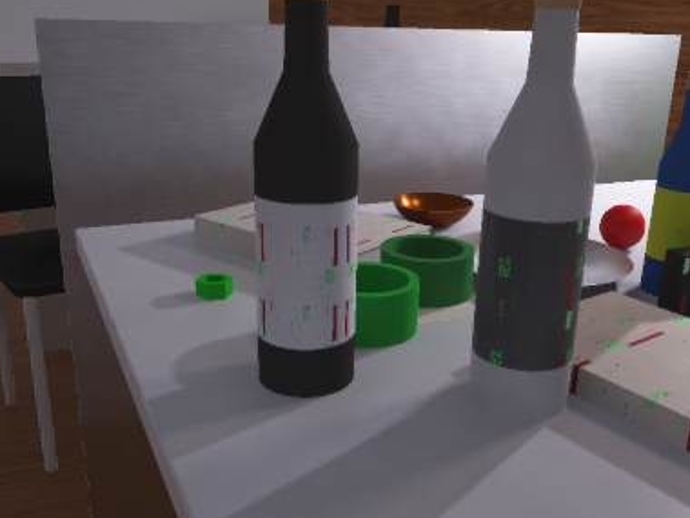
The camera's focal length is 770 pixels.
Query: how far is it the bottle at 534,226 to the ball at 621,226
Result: 47.6 cm
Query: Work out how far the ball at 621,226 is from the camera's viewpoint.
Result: 93.0 cm
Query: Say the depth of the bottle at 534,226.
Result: 50.6 cm
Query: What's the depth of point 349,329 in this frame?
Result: 58.6 cm
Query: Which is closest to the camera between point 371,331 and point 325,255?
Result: Point 325,255
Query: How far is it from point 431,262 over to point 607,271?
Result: 23.1 cm
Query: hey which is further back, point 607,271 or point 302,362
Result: Point 607,271
